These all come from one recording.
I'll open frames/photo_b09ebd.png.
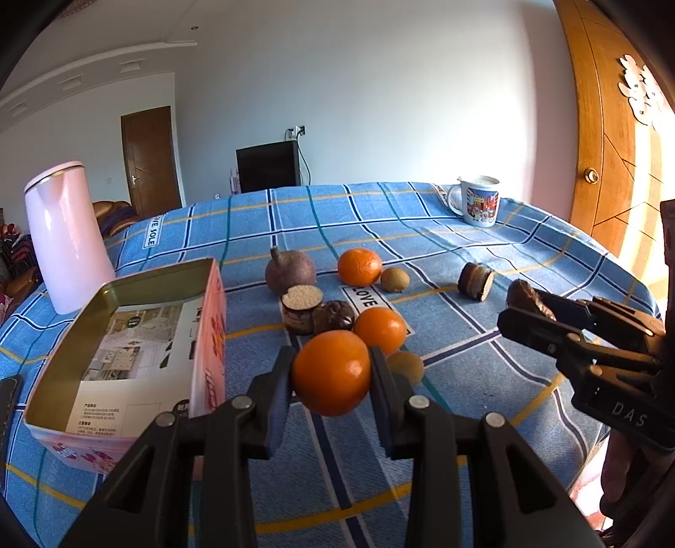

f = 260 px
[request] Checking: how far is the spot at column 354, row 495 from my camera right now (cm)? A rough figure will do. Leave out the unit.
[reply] 10
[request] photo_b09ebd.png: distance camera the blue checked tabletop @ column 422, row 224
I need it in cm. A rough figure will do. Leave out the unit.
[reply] 46
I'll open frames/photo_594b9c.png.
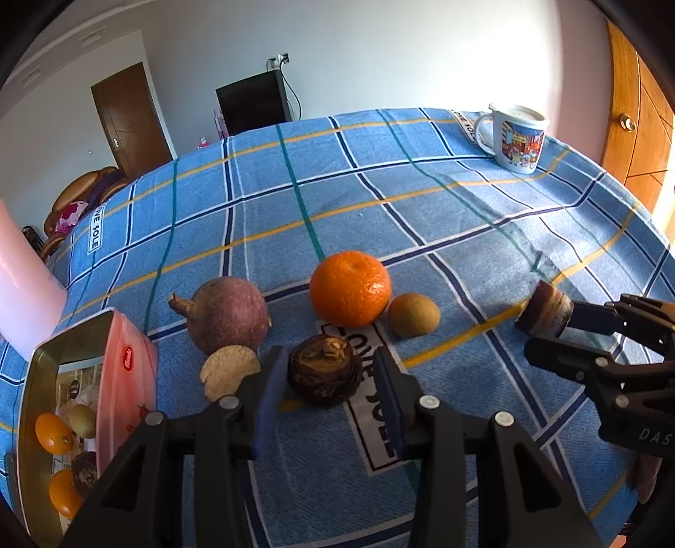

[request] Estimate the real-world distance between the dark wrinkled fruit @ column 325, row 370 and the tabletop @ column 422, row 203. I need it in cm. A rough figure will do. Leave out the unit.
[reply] 20
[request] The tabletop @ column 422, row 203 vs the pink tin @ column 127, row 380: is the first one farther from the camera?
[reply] Yes.
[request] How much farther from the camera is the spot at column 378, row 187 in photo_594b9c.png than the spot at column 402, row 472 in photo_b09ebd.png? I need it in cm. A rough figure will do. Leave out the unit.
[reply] 15
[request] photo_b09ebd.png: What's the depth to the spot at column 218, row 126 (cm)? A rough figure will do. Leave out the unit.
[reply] 226
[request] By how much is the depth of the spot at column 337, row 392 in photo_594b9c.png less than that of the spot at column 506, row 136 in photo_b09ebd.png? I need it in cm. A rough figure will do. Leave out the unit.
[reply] 69
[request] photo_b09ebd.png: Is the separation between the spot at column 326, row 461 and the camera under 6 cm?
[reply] No.
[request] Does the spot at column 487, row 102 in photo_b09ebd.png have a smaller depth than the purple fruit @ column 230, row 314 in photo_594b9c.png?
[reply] No.
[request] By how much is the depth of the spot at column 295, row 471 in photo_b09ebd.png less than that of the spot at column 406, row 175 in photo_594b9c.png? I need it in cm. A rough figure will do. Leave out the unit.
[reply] 17
